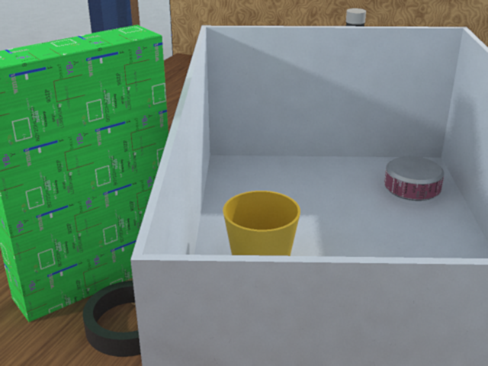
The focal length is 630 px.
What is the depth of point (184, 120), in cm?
69.5
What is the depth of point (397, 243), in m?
0.836
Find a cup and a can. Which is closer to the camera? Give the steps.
Cup: pixel (261, 216), depth ≈ 79.1 cm
Can: pixel (414, 178), depth ≈ 92.0 cm
Comparison: 79.1 < 92.0
Closer: cup
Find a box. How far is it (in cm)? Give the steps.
Pixel: (77, 162)
Opposite edges: (84, 35), (84, 298)
Span in the image = 298 - 35 = 263 px
Real span ≈ 30.1 cm
Depth = focal length · real span / span in the image = 630 · 30.1 / 263 = 72.1 cm
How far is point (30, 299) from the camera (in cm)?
69.5
